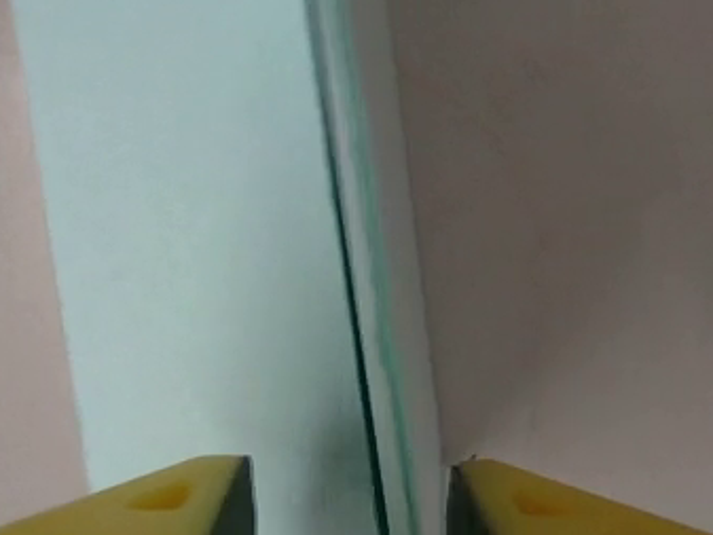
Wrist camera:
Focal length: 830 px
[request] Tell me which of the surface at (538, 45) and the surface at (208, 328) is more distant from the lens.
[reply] surface at (538, 45)
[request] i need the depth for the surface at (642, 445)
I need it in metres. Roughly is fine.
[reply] 0.20
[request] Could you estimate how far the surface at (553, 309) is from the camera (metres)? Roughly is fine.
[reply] 0.20
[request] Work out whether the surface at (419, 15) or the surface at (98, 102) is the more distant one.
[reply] surface at (419, 15)
